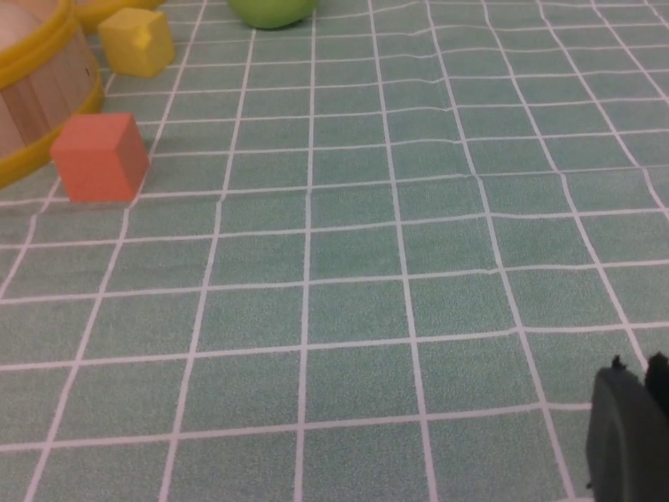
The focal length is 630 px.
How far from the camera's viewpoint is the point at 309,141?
40.2cm

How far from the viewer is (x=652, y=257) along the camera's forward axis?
299 millimetres

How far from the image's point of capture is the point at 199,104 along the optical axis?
1.464ft

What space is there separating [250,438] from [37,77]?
10.20 inches

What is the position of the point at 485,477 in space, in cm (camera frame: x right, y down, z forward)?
(5.5, 8.3, 22.6)

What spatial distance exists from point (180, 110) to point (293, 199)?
133mm

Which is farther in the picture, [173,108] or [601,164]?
[173,108]

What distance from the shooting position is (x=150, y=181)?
382mm

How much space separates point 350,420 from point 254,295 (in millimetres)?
85

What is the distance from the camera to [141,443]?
252 mm

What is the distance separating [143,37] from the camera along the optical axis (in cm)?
46.5

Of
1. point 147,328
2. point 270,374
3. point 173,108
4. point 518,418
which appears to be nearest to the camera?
point 518,418

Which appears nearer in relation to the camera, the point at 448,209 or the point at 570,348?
the point at 570,348

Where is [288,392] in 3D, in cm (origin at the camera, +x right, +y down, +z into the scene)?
(-1.9, 5.8, 26.2)

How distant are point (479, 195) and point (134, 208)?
0.192m

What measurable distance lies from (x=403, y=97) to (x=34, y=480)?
1.025ft

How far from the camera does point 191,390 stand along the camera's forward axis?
268 millimetres

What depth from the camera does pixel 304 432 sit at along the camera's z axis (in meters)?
0.248

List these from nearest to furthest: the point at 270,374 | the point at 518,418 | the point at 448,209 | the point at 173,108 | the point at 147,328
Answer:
the point at 518,418 < the point at 270,374 < the point at 147,328 < the point at 448,209 < the point at 173,108

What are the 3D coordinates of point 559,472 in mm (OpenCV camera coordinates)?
(82, 81, 224)

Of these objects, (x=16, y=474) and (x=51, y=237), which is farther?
(x=51, y=237)

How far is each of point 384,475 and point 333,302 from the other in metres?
0.090

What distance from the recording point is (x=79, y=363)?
284 mm
